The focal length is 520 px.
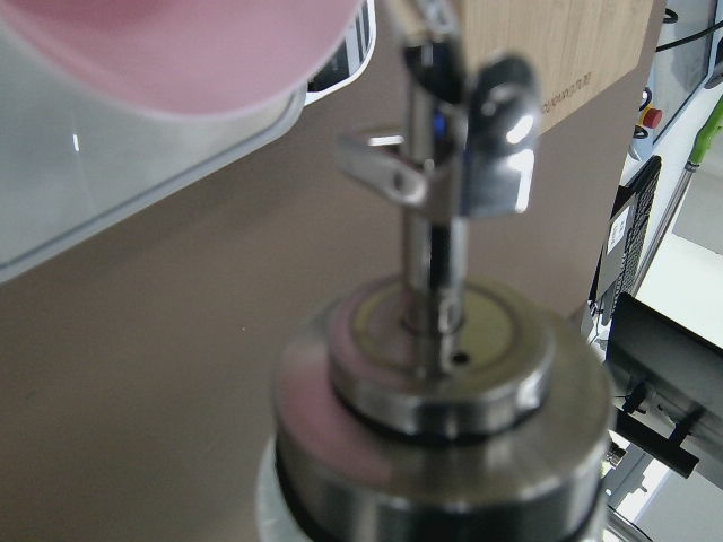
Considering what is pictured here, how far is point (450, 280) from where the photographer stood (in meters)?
0.13

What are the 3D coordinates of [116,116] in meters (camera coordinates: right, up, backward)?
(-0.079, 0.049, -0.167)

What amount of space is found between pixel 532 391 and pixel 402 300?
39 mm

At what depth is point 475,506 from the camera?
0.367ft

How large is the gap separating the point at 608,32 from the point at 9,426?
1.517ft

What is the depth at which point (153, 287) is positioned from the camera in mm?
252

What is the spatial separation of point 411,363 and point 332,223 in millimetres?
201

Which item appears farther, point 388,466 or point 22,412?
point 22,412

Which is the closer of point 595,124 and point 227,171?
point 227,171

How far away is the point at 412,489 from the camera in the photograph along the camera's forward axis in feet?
0.37

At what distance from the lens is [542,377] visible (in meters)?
0.13

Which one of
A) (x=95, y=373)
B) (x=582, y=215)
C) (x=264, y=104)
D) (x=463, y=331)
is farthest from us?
(x=582, y=215)

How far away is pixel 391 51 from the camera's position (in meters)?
0.28

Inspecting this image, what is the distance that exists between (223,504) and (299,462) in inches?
11.87

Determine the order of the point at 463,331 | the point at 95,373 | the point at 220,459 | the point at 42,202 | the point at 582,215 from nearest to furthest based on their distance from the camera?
1. the point at 463,331
2. the point at 42,202
3. the point at 95,373
4. the point at 220,459
5. the point at 582,215

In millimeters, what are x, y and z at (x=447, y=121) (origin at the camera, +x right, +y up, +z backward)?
(18, 31, -108)

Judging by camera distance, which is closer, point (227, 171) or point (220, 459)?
point (227, 171)

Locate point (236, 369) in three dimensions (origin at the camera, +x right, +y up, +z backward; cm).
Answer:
(-7.8, -6.2, -32.3)

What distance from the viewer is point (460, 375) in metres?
0.12

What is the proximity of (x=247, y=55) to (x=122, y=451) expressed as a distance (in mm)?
257

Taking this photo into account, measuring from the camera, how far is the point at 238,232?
0.892ft

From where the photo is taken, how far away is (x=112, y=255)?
23.1 centimetres

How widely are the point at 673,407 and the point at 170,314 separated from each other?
894mm
